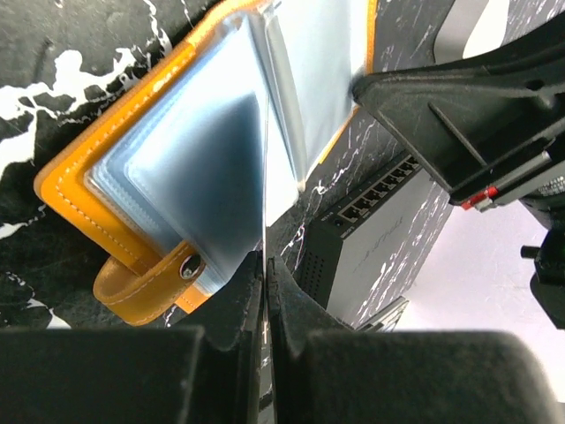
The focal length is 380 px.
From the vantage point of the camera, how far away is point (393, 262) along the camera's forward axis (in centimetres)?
55.6

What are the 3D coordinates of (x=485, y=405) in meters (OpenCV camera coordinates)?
(0.016, 0.015, 0.030)

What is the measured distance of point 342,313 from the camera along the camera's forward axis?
1.070 ft

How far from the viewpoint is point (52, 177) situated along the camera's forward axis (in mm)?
89

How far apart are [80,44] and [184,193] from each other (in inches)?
1.88

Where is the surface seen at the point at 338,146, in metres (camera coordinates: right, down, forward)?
(0.033, -0.039, 0.230)

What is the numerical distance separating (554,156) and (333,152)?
114 millimetres

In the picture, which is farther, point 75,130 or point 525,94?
point 525,94

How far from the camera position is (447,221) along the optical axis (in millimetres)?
843

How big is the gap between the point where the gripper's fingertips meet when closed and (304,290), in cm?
14.2

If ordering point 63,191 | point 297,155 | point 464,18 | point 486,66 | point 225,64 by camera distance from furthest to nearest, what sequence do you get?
point 464,18 > point 486,66 > point 297,155 > point 225,64 > point 63,191

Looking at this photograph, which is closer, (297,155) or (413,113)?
(297,155)

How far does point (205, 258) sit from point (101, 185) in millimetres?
51

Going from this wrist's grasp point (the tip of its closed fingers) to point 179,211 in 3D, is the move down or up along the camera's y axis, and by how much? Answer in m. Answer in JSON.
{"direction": "up", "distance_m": 0.019}

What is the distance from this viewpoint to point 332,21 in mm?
150

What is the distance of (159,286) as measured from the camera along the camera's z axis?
121mm

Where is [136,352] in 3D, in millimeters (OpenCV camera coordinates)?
(-12, 12, 32)

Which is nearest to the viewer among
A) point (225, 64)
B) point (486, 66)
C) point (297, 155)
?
point (225, 64)

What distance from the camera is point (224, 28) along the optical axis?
0.112 m

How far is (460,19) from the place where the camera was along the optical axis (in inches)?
10.59

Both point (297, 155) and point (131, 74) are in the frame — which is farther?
point (297, 155)

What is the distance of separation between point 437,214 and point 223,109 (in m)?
0.624

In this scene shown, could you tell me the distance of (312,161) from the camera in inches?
7.32

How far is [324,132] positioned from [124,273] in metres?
0.114

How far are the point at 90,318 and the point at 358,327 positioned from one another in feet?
1.675

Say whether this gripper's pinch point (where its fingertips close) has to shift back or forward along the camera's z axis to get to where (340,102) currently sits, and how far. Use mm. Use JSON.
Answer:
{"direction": "forward", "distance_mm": 39}

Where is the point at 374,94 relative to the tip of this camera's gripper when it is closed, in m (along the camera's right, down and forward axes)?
(0.052, -0.077, 0.039)
